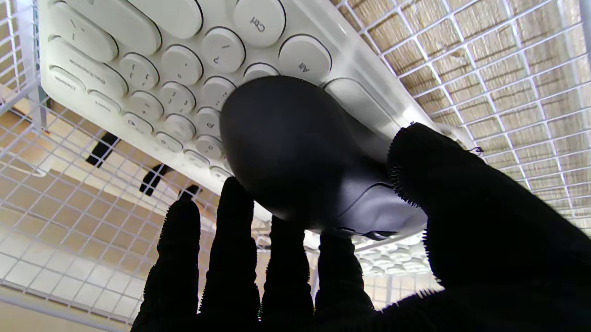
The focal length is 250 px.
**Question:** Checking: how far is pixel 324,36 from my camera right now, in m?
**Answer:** Its depth is about 0.087 m.

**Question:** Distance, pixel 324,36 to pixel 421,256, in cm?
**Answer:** They're about 17.7 cm apart.

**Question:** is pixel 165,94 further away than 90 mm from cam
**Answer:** yes

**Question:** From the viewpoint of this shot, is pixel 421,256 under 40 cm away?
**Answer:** yes

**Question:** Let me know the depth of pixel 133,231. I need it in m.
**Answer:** Maybe 0.348 m.

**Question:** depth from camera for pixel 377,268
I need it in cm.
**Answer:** 23.0 cm.

